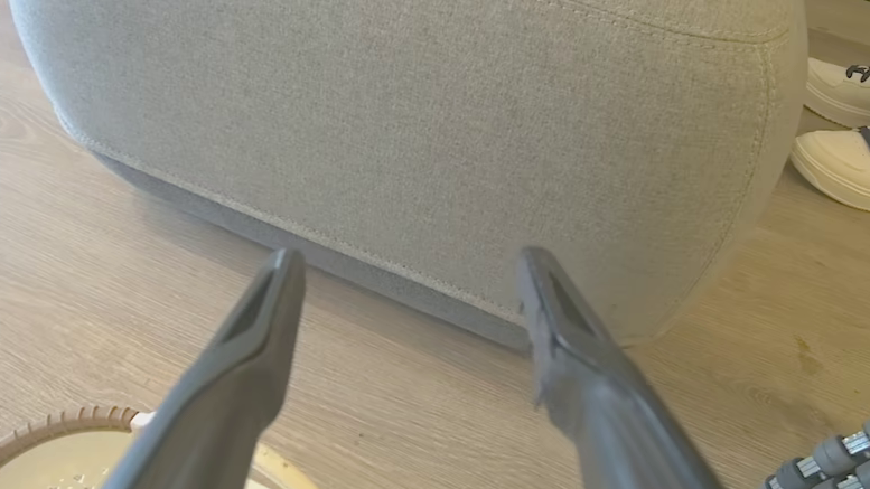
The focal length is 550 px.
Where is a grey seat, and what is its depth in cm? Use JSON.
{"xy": [409, 35], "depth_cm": 30.0}
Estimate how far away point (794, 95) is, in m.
0.30
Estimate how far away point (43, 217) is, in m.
0.56
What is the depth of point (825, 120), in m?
0.89
